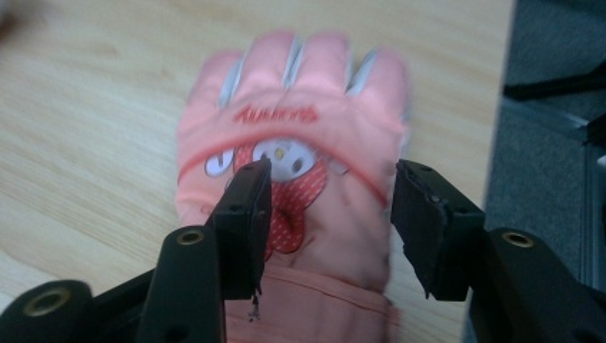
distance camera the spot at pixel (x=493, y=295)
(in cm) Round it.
around 6 centimeters

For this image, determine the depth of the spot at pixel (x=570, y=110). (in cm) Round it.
around 104 centimeters

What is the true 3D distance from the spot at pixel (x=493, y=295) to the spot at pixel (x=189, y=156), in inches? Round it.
around 4 inches

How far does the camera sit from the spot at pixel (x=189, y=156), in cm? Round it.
around 13 centimeters

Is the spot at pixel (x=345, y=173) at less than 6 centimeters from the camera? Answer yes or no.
no

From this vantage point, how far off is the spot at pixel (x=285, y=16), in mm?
around 213 millimeters

